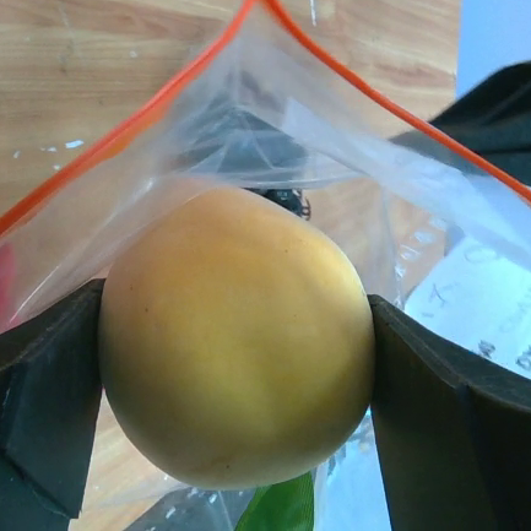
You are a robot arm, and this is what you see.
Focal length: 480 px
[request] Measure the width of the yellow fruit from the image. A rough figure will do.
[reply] 7 cm
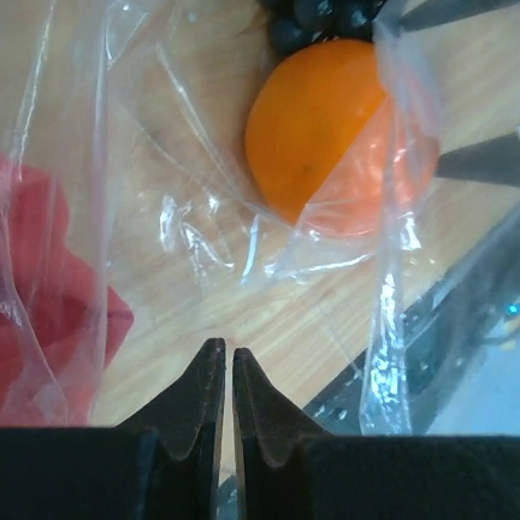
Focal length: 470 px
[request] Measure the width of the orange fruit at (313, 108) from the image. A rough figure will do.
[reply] 6 cm
